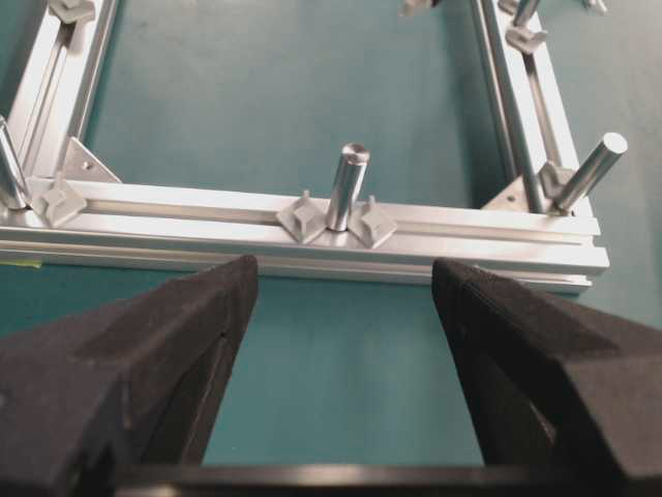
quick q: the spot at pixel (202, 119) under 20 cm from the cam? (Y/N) N
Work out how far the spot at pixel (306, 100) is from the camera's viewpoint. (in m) 0.407 m
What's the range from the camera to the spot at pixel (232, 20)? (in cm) 43.6 cm
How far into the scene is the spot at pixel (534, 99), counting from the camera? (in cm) 40.0 cm
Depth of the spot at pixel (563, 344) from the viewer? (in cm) 9.5 cm
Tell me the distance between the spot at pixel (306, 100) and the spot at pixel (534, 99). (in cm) 13.9 cm
